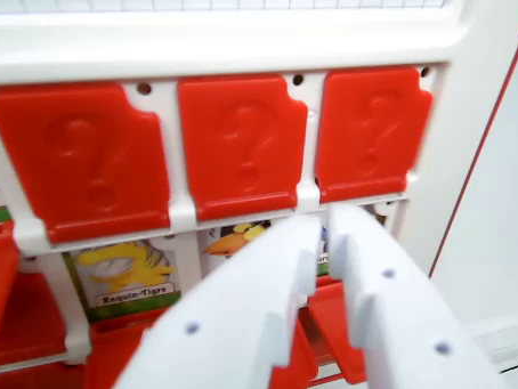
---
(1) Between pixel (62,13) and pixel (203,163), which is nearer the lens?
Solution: Pixel (62,13)
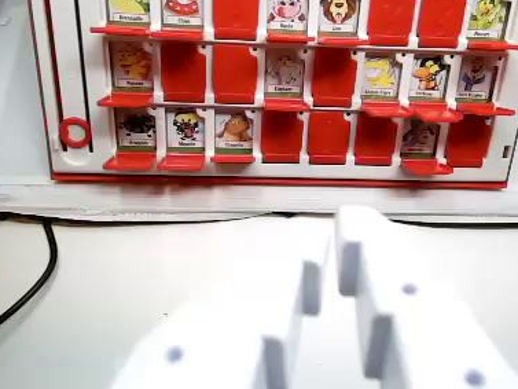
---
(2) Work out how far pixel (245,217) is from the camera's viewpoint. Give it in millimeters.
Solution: 333 mm
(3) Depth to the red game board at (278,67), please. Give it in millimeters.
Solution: 299 mm
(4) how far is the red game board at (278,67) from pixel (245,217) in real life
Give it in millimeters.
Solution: 105 mm
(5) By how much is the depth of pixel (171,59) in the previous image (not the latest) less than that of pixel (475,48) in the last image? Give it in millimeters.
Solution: 217 mm
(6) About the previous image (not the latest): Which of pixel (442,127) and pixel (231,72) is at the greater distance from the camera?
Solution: Pixel (442,127)
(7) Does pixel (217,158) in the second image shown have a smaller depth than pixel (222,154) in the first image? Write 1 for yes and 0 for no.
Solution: 0
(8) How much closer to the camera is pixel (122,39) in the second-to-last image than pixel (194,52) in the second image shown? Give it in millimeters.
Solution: 219 mm
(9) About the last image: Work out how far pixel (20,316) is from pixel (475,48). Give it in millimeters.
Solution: 327 mm
